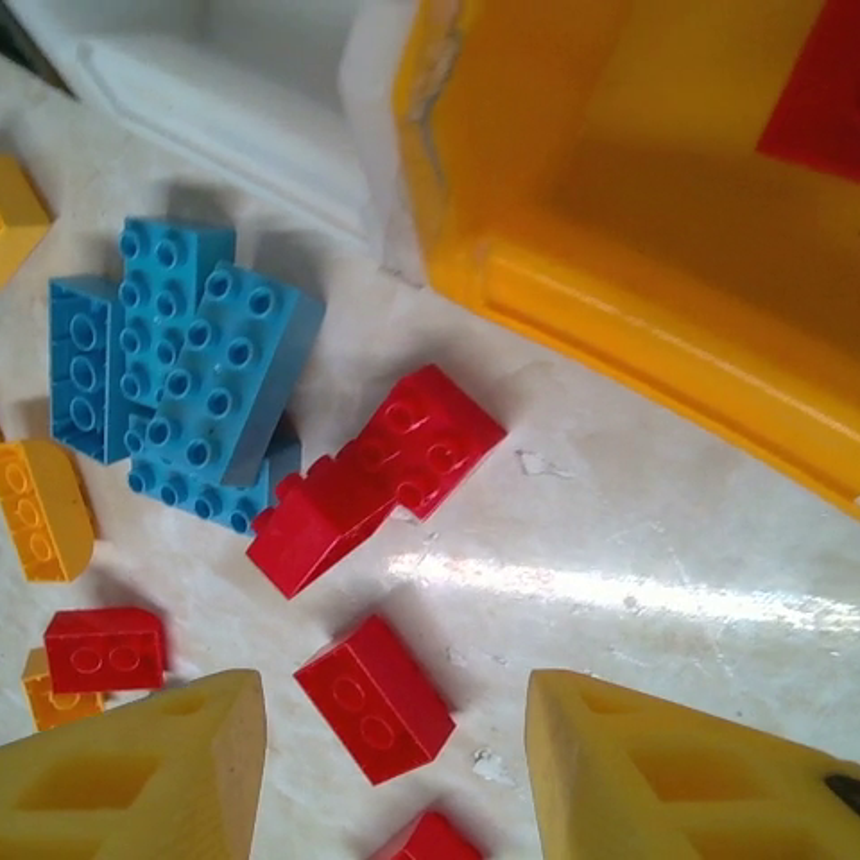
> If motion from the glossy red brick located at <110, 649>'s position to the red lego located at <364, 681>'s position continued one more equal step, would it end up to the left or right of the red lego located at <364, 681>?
right
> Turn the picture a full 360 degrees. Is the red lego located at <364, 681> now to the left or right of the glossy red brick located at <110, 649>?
right
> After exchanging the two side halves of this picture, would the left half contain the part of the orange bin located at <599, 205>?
yes
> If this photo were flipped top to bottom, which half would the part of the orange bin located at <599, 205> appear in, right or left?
right
